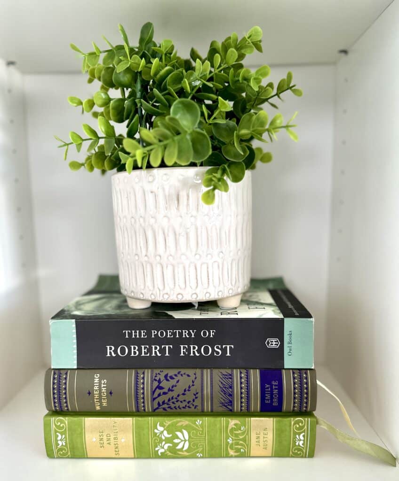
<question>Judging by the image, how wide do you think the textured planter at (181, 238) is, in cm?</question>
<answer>13.3 centimeters.</answer>
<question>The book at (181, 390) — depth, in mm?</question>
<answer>456 millimeters.</answer>
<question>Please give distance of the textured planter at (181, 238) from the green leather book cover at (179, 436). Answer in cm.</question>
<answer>15.8 centimeters.</answer>
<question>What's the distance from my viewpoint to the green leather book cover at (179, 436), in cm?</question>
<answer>45.6 centimeters.</answer>
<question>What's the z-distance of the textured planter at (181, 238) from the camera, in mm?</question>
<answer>448 millimeters.</answer>
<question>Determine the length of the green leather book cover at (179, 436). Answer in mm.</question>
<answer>213 millimeters.</answer>
